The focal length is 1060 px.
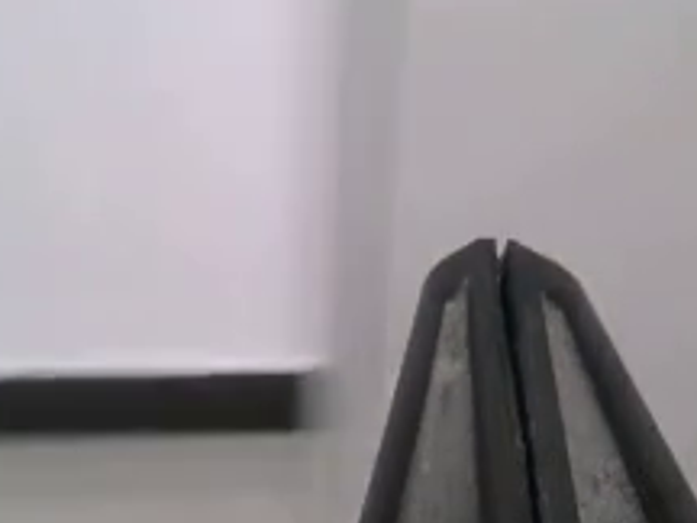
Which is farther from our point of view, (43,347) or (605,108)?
(43,347)

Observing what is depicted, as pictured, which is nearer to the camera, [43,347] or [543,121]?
[543,121]

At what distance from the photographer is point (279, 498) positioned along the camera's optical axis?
934 millimetres

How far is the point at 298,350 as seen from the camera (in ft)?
3.21

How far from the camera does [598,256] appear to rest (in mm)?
621

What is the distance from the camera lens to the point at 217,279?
93.0 centimetres

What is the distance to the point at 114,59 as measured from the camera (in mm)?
821

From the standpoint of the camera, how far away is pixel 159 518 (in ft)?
2.99

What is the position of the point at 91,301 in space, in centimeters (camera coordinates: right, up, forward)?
(-22.5, -3.7, 93.0)

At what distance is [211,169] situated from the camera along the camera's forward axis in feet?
2.87

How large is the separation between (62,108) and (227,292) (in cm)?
21.2

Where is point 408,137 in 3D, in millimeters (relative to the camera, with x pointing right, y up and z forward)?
(32, 66, 564)

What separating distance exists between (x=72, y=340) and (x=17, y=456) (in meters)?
0.12

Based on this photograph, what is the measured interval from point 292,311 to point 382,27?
0.46m

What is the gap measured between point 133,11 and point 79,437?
15.71 inches

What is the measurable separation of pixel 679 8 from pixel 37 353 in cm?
64.6

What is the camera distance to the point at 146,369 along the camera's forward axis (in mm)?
967

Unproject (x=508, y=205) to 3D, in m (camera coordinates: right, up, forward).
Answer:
(0.091, 0.032, 0.596)

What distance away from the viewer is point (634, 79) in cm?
56.0

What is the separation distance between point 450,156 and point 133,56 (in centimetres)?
34.4
